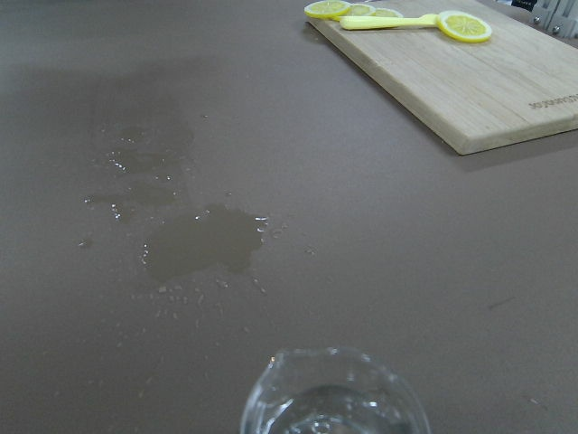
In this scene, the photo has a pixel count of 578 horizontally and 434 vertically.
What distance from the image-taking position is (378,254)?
256 mm

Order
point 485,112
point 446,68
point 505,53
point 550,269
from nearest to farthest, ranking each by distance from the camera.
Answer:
point 550,269
point 485,112
point 446,68
point 505,53

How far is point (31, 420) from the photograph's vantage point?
181 millimetres

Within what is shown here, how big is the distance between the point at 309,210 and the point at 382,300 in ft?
0.270

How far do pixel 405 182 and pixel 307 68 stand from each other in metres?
0.203

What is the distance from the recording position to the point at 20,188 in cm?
29.3

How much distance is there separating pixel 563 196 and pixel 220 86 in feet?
1.016

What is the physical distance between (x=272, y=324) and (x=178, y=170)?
0.491 feet

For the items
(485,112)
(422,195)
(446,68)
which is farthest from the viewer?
(446,68)

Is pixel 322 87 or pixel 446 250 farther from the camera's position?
pixel 322 87

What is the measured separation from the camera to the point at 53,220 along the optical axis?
10.65 inches

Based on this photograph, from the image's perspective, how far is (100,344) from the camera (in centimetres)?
20.8

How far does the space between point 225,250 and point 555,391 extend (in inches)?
7.31

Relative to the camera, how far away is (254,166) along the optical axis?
0.318m

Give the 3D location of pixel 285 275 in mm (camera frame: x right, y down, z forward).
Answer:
(-2, 35, 243)

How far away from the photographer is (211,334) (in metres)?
0.214

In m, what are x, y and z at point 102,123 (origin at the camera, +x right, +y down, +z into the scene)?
(-0.160, -0.079, 0.357)

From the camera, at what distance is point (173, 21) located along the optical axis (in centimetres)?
54.2

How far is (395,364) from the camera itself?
204 millimetres

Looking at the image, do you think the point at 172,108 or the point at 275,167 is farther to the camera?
the point at 172,108

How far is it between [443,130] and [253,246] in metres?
0.194

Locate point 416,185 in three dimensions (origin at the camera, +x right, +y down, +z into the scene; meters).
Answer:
(0.093, -0.022, 0.306)
